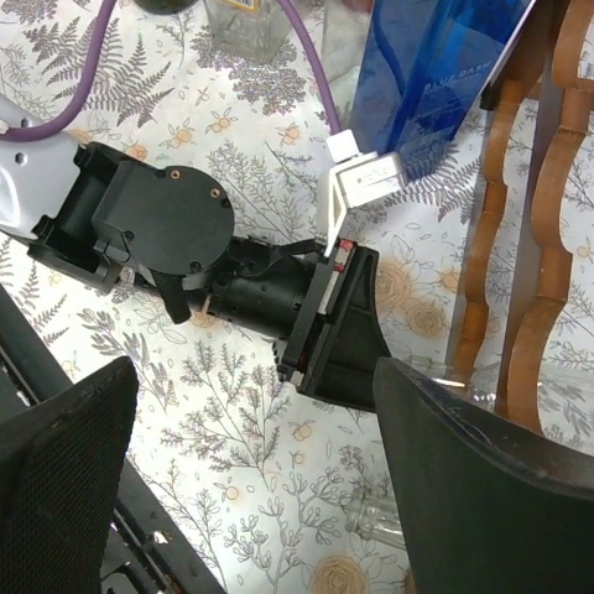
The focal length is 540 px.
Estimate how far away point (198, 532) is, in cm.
38.4
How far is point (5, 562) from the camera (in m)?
0.07
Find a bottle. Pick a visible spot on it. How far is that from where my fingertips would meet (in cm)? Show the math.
Where the fingertips would meet: pixel (257, 369), depth ≈ 14.9 cm
Bottle: pixel (373, 519), depth ≈ 34.5 cm
Ahead = object depth - fingertip depth = 34.5 - 14.9 = 19.6 cm
Right of the fingertips ≈ 7.4 cm
Down from the fingertips ≈ 12.1 cm
Total distance = √(ahead² + right² + down²) = √(19.6² + 7.4² + 12.1²) = 24.2 cm
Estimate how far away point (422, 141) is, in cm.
38.1
